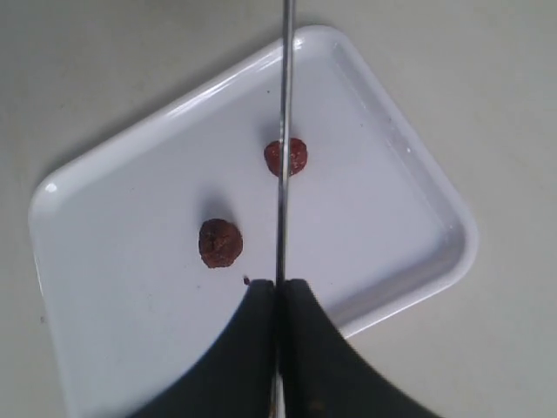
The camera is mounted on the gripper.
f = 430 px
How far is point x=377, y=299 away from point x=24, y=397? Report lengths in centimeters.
24 cm
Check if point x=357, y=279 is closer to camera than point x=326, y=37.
yes
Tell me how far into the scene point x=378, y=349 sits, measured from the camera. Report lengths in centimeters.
23 cm
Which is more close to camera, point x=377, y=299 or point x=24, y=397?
point x=377, y=299
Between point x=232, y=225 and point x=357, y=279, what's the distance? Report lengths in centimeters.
8 cm
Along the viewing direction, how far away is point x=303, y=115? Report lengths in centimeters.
29 cm
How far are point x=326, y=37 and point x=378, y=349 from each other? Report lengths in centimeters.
20 cm
